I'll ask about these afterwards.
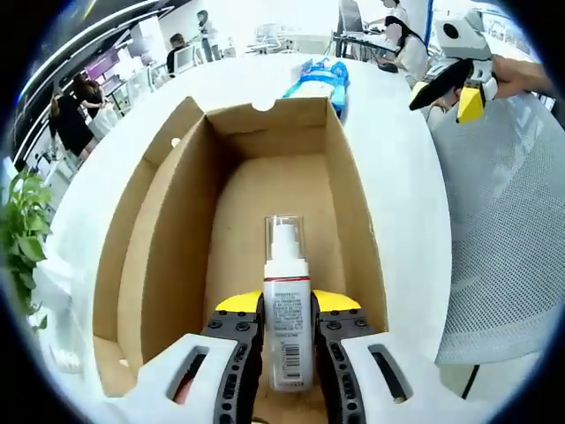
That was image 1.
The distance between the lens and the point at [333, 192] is 21.5 cm.
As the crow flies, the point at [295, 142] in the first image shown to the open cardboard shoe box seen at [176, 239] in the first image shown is 18.6 cm.
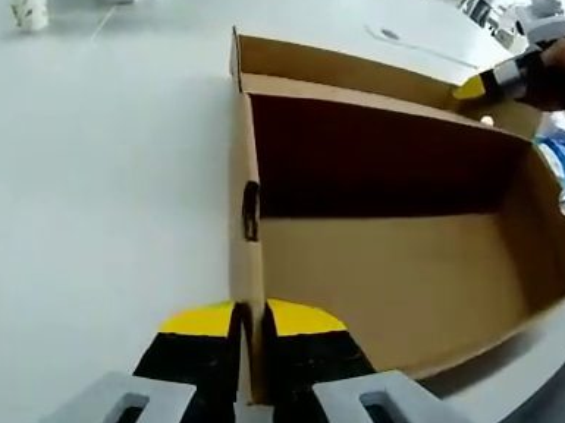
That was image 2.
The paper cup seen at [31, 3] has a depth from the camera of 25.0 cm.
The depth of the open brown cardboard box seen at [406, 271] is 21.4 cm.
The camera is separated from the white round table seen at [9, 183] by 18.3 cm.
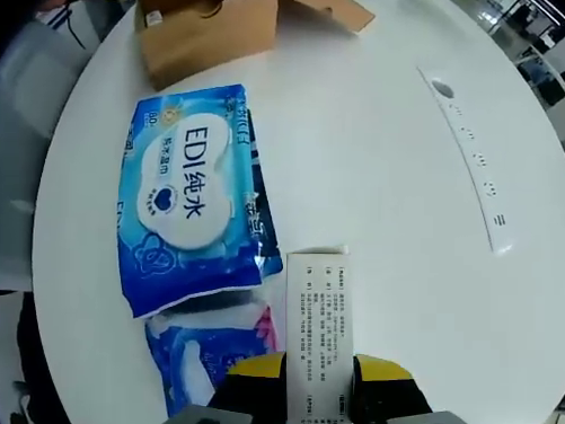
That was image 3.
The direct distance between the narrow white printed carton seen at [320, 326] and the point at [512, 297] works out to 29.2 cm.
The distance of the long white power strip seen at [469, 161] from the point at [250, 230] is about 27.8 cm.
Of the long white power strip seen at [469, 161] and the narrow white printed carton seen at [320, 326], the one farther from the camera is the long white power strip.
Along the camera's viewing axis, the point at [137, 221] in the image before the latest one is 20.2 cm out.
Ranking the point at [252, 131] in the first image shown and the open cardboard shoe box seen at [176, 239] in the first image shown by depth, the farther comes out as the point at [252, 131] in the first image shown.
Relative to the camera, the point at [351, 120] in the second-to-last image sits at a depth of 17.9 cm.
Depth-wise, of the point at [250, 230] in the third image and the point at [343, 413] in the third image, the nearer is the point at [343, 413] in the third image.
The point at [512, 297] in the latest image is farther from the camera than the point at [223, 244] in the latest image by 3.1 cm.
